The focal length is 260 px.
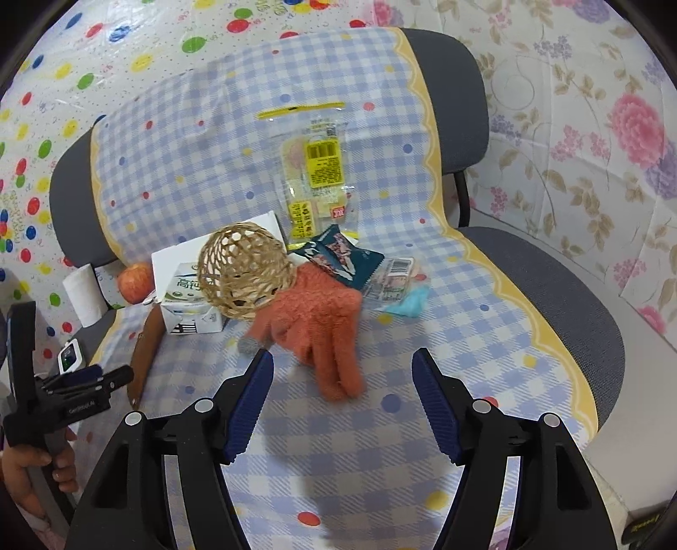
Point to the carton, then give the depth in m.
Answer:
(191, 305), 0.231 m

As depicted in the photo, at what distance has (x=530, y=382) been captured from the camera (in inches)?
6.10

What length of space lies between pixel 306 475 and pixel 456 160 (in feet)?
1.41

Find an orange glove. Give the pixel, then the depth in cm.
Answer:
(317, 322), 19.7 cm

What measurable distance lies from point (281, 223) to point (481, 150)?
0.34m

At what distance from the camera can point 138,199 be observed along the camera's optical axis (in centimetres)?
30.4

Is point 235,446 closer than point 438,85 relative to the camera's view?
Yes

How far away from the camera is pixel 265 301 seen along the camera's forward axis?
0.23 metres

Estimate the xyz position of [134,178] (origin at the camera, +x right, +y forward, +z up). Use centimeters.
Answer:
(-32.7, 28.8, 17.3)

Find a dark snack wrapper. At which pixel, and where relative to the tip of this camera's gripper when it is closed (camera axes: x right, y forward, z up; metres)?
(343, 258), offset (0.001, 0.111, 0.063)

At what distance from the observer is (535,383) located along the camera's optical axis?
15.3 cm

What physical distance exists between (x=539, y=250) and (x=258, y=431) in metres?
0.38

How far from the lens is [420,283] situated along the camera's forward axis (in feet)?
0.91

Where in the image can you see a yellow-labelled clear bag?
(317, 182)

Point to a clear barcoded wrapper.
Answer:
(394, 279)

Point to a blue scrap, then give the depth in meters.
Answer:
(411, 305), 0.249 meters

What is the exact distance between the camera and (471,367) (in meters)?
0.18

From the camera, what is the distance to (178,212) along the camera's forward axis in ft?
1.08

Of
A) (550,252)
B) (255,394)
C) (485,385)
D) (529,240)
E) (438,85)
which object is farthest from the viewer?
(529,240)

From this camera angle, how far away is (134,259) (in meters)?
0.36

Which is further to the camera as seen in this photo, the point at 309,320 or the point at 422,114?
the point at 422,114

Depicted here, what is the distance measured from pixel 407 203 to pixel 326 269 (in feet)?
0.70

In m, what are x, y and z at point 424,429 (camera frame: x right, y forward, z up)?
(0.056, 0.152, -0.096)
